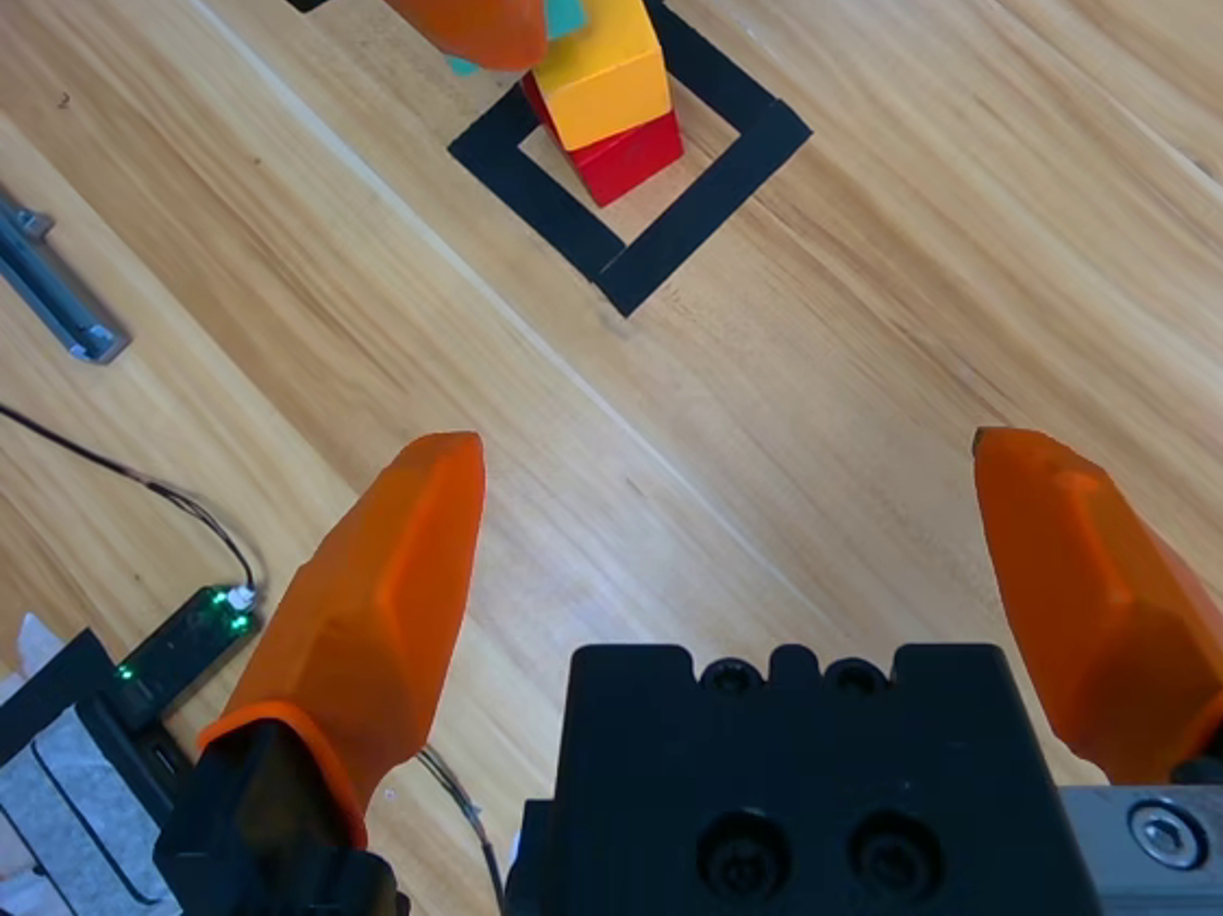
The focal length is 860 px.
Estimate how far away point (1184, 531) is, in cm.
30.1
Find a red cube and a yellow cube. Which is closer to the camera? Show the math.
Red cube: at (612, 166), depth ≈ 30.6 cm
Yellow cube: at (601, 77), depth ≈ 25.6 cm
Compare the depths: 25.6 < 30.6
Closer: yellow cube
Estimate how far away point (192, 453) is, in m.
0.330
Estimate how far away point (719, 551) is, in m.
0.311
